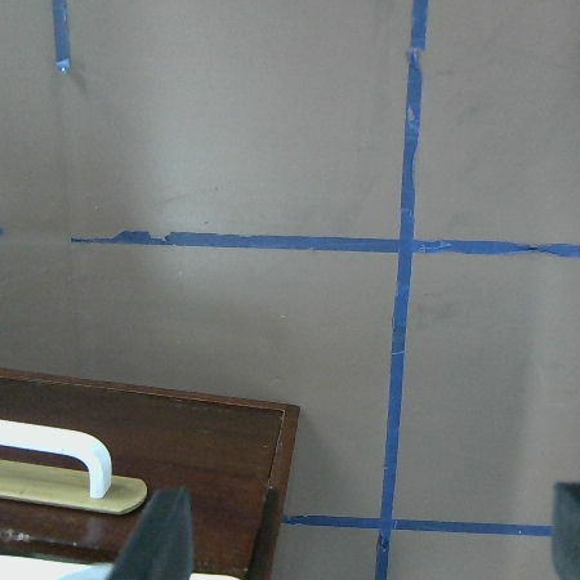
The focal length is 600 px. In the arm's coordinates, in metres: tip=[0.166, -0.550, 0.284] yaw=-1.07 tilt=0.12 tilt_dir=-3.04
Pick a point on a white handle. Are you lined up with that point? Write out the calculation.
White handle: pixel (80, 445)
Going straight down, the gripper lands at: (356, 276)
Gap right in the image ≈ -0.143 m
Gap up in the image ≈ -0.053 m
Image right, in the arm's axes = (cos(yaw), sin(yaw)) = (cos(-1.07), sin(-1.07)) = (0.480, -0.877)
Image up, in the arm's axes = (-sin(yaw), cos(yaw)) = (0.877, 0.480)
Move = gap right × image right + gap up × image up = -0.143 × (0.480, -0.877) + (-0.053) × (0.877, 0.480) = (-0.115, 0.100) m
New position = tip + move = (0.166, -0.550) + (-0.115, 0.100) = (0.051, -0.450) m
Length of the move = √((-0.115)² + 0.100²) = 0.152 m
Lined up (within 0.02 m)? 0.152 ≥ 0.02, so no
